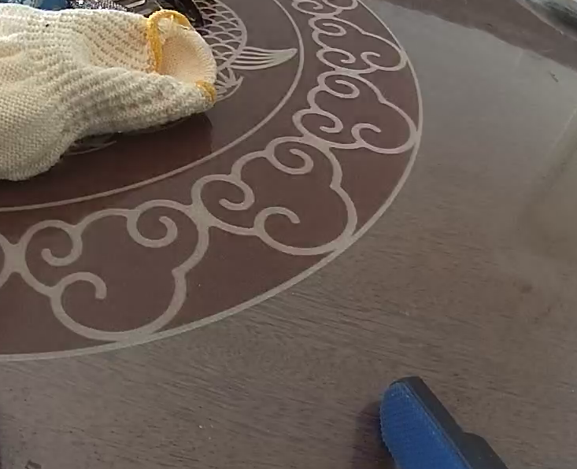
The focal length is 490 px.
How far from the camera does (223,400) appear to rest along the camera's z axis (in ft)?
0.37

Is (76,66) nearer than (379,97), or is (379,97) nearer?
(76,66)

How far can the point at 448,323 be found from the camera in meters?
0.14

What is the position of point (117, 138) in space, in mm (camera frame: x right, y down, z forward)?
(-59, -34, 159)

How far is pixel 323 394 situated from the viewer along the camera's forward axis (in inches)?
4.71

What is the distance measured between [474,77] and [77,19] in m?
0.19

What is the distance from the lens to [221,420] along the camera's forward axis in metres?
0.11

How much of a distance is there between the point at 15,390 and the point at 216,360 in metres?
0.05

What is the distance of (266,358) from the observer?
12.2 centimetres

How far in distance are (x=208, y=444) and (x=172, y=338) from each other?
0.03 metres

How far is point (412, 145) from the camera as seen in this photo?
186 mm

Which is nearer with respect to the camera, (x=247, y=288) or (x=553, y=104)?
(x=247, y=288)

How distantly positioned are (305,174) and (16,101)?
0.10 metres

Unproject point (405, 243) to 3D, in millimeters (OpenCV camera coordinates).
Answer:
(38, 3, 155)

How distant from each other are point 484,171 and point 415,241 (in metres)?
0.06

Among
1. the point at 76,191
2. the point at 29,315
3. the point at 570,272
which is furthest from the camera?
the point at 570,272

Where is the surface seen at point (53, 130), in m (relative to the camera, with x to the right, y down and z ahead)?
(-0.069, -0.032, 0.131)

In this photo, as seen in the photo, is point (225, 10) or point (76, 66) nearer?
point (76, 66)

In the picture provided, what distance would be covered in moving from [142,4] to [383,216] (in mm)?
134

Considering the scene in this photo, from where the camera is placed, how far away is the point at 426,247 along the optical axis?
0.16 meters

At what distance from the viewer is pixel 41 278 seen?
122 millimetres

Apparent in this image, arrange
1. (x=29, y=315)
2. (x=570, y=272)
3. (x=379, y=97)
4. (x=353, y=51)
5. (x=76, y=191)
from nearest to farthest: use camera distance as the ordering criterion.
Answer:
1. (x=29, y=315)
2. (x=76, y=191)
3. (x=570, y=272)
4. (x=379, y=97)
5. (x=353, y=51)

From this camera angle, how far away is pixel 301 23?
232mm
